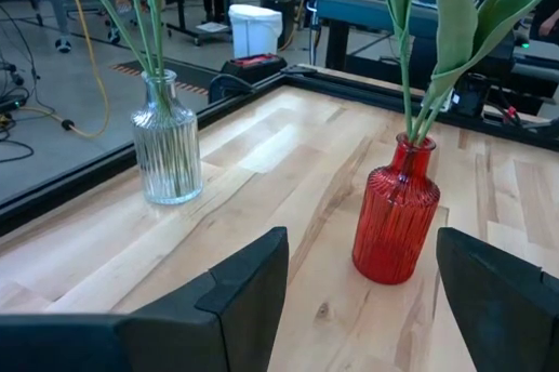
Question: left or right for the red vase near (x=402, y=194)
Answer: Right

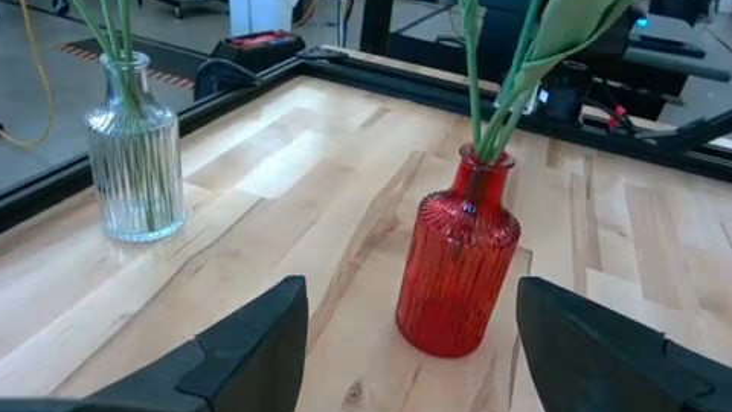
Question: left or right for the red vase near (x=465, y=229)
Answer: Right

